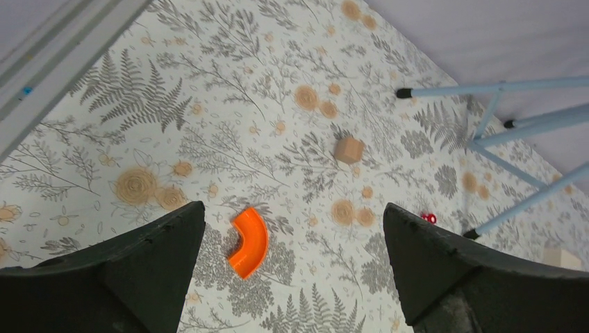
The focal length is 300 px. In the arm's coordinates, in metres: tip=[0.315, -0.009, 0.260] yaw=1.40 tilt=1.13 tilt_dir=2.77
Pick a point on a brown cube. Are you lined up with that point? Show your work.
Brown cube: pixel (350, 147)
Where the gripper would land if it went straight down: (214, 223)
Error right in the picture ≈ 0.183 m
Error up in the picture ≈ 0.113 m
Picture right, in the arm's axes = (cos(yaw), sin(yaw)) = (cos(1.40), sin(1.40)) = (0.170, 0.985)
Picture up, in the arm's axes = (-sin(yaw), cos(yaw)) = (-0.985, 0.170)
Move = error right × picture right + error up × picture up = 0.183 × (0.170, 0.985) + 0.113 × (-0.985, 0.170) = (-0.080, 0.199) m
Target = tip + move = (0.315, -0.009) + (-0.080, 0.199) = (0.235, 0.190) m
Length of the move = √((-0.080)² + 0.199²) = 0.214 m
Lined up (within 0.02 m)? 0.214 ≥ 0.02, so no
